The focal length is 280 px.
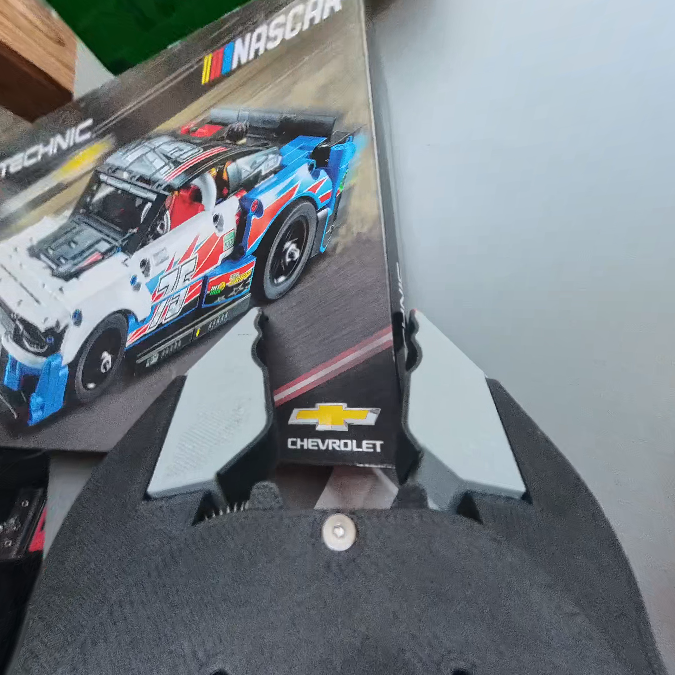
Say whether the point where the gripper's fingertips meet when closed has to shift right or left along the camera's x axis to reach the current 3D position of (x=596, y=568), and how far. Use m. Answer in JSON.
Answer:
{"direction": "right", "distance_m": 0.045}

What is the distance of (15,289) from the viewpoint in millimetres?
200

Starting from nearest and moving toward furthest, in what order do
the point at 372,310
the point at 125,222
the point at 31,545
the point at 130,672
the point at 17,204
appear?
the point at 130,672, the point at 372,310, the point at 125,222, the point at 17,204, the point at 31,545

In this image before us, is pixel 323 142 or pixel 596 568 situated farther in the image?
pixel 323 142

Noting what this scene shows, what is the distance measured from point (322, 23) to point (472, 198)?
132 mm

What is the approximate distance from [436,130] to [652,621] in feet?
0.975

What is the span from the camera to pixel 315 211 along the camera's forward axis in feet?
0.477

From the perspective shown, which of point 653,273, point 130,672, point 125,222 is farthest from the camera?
point 125,222

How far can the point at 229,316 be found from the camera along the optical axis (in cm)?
15.1

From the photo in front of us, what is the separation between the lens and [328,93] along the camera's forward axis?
0.154 meters

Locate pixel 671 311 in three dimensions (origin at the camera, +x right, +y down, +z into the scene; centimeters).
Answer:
(17.1, -1.3, 14.5)

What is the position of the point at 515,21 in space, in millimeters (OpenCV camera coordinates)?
(115, -203, 182)

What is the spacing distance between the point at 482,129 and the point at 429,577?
236 mm

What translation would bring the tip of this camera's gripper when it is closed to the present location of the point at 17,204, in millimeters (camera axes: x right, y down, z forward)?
(-240, -86, 61)

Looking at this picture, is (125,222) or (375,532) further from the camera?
(125,222)

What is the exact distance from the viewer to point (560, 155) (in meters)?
0.168

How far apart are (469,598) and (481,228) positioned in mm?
188

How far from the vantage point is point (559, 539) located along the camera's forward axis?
0.173 feet

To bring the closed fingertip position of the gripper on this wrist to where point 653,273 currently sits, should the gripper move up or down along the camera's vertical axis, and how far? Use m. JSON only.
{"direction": "up", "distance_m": 0.020}

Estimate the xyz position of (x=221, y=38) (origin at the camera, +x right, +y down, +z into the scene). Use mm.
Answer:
(-74, -192, 182)

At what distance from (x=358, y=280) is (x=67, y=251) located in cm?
20.3

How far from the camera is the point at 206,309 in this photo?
0.155 meters

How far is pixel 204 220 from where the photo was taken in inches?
6.47

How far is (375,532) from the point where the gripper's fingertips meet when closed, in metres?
0.114

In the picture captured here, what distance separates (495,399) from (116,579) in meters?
0.093

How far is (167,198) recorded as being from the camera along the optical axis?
174mm

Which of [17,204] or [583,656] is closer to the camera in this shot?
[583,656]
